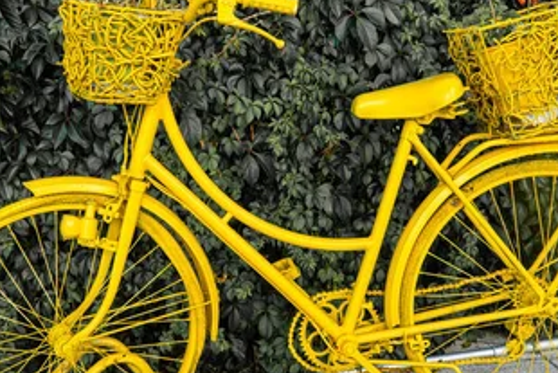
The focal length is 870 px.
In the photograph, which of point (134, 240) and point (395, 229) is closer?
point (134, 240)

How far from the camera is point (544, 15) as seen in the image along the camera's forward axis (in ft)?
9.25

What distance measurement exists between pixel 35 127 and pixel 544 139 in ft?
6.17

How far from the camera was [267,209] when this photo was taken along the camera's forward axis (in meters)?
3.55

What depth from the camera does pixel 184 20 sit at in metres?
2.55

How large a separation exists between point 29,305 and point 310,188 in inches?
46.5

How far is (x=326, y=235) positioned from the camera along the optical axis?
361 cm

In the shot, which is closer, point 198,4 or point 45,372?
point 198,4

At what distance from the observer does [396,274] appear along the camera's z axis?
2994 mm

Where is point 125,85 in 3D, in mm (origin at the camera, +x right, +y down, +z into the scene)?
(-443, -290, 2500)

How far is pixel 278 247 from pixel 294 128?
1.68ft

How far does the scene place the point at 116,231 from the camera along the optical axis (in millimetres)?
2804

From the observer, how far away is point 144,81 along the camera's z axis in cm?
251

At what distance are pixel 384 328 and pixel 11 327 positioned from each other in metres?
1.55

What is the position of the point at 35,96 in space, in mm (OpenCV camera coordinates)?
(-944, -348, 3356)

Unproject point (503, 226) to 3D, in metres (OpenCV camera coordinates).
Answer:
(0.92, 0.16, 3.62)

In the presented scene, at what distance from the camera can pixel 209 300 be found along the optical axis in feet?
9.77

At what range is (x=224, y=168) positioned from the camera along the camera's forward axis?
11.4ft

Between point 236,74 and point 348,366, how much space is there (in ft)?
3.85

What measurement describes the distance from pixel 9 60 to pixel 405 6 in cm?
154

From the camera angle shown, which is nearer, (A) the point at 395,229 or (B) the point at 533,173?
(B) the point at 533,173
